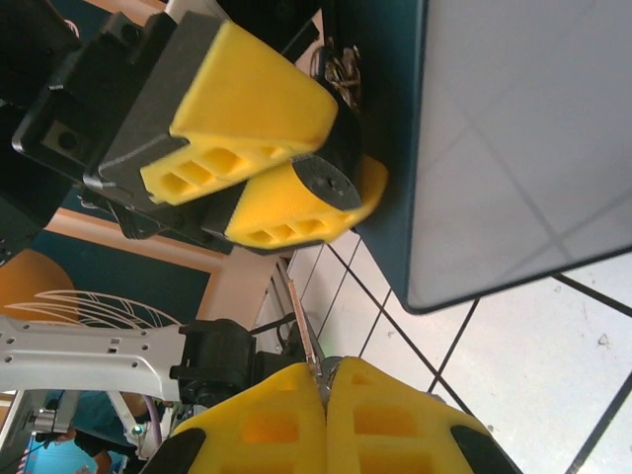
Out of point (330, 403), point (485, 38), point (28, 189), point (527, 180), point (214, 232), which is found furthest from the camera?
point (28, 189)

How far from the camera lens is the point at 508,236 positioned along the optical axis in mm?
142

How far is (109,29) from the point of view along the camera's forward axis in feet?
0.439

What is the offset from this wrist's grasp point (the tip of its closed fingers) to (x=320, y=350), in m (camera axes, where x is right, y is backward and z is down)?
(0.003, -0.367, 0.094)

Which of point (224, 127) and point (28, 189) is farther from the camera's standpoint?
point (28, 189)

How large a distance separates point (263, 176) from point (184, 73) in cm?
4.9

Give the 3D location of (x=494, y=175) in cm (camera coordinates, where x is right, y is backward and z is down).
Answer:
(5.6, -12.2, -2.1)

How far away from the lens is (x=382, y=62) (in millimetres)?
111

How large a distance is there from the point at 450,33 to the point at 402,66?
1.4 centimetres

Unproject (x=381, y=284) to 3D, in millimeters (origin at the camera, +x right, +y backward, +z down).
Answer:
(64, -381, 43)

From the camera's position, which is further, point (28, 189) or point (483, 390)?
point (483, 390)

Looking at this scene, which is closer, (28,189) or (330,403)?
(330,403)

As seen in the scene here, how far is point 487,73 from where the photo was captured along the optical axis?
10.1 centimetres

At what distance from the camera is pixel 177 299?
72.0cm

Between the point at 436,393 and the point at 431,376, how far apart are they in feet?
0.043

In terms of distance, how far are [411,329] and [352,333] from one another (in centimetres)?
10.0

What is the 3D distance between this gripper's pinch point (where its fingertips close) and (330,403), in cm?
2.3

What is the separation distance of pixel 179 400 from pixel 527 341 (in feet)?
1.056

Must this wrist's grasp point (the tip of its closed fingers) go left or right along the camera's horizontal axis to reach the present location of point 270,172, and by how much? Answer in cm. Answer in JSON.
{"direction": "left", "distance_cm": 1.9}

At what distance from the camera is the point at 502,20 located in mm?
93

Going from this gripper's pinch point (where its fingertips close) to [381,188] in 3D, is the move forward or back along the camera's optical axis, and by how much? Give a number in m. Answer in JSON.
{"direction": "forward", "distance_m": 0.031}

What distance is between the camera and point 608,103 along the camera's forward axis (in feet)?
0.391

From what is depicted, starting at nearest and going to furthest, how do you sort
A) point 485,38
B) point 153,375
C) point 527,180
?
point 485,38 → point 527,180 → point 153,375

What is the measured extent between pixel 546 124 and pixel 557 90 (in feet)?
0.033

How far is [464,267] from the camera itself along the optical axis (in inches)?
5.77

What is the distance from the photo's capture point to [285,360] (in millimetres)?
454

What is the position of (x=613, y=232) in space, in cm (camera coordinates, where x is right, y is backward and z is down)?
(12.3, -16.0, -0.4)
